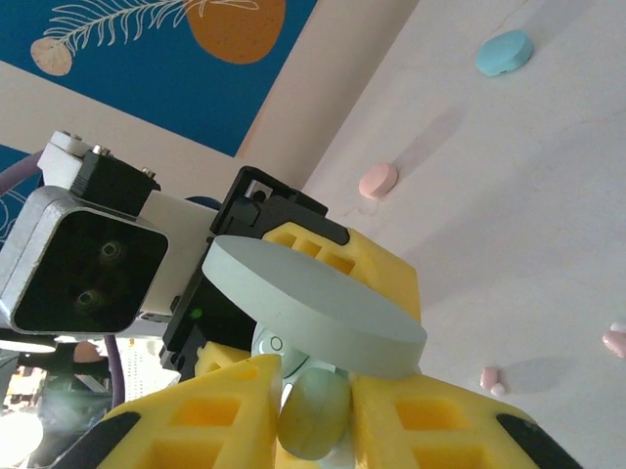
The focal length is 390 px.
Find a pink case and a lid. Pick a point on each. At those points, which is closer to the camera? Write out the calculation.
Pink case: at (378, 180), depth ≈ 54.6 cm
Lid: at (313, 302), depth ≈ 7.8 cm
Depths: 7.8 < 54.6
Answer: lid
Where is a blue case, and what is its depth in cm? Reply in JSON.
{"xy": [504, 51], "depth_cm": 43.4}
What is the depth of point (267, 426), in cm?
7.0
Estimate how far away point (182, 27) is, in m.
0.574
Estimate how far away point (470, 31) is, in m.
0.512
